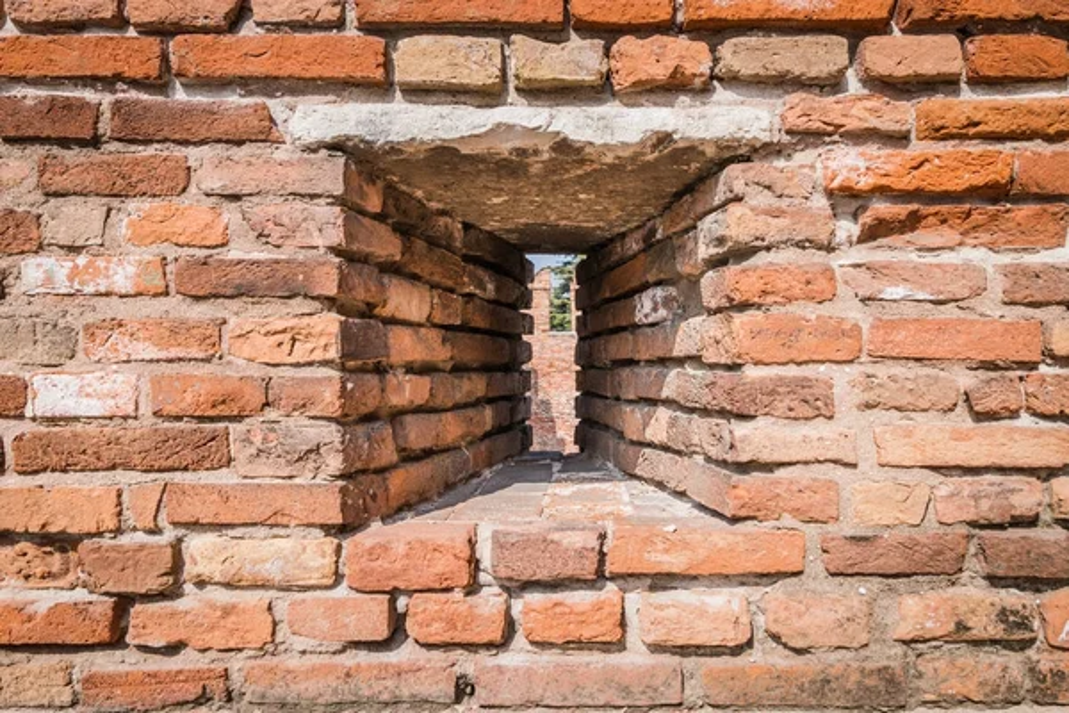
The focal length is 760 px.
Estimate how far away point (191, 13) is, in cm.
90.8
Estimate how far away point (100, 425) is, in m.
0.91
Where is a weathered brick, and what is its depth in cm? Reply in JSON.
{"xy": [122, 450], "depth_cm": 90.4}
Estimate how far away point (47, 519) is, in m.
0.90
